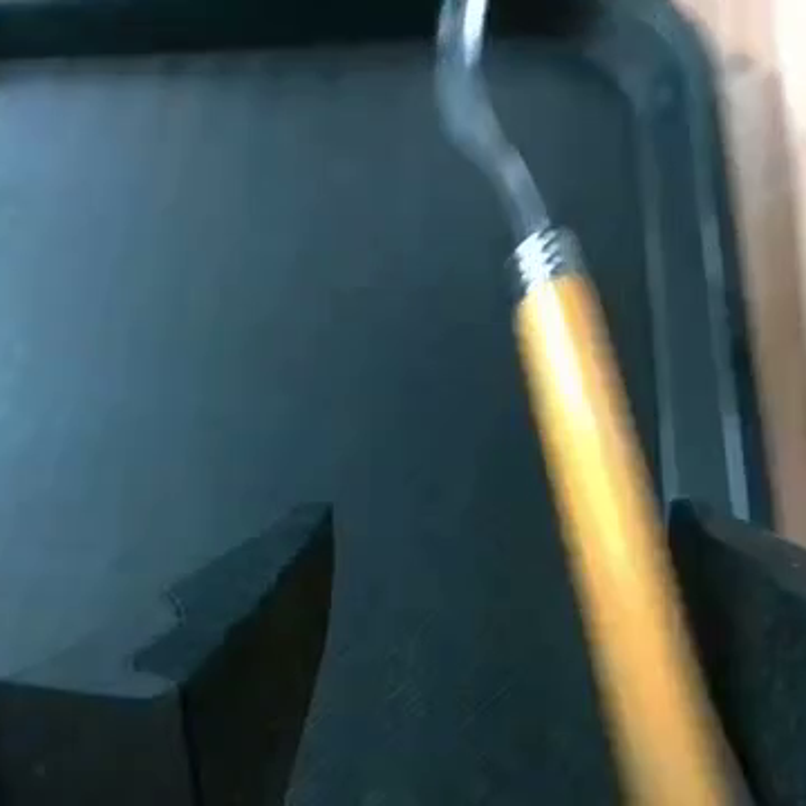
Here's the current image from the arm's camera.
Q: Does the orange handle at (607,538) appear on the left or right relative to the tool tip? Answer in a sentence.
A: Relative to the gripper, the orange handle at (607,538) is on the right.
